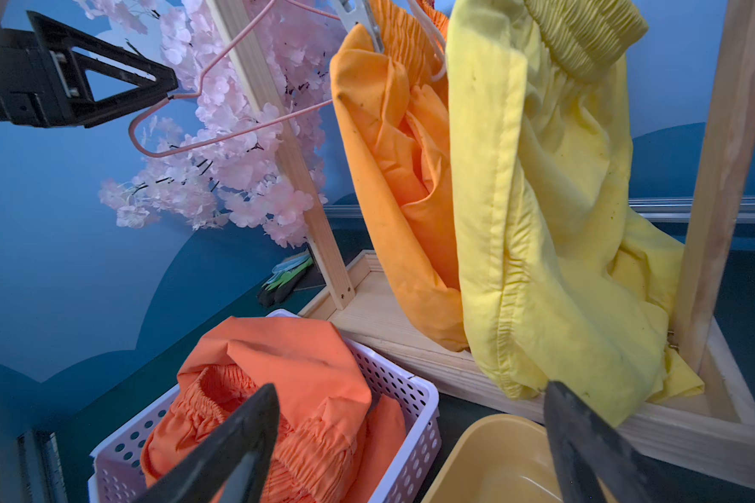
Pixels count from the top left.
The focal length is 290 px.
Give the distance from the end effector fingertips to the orange fabric @ (x=290, y=352). 285 mm.
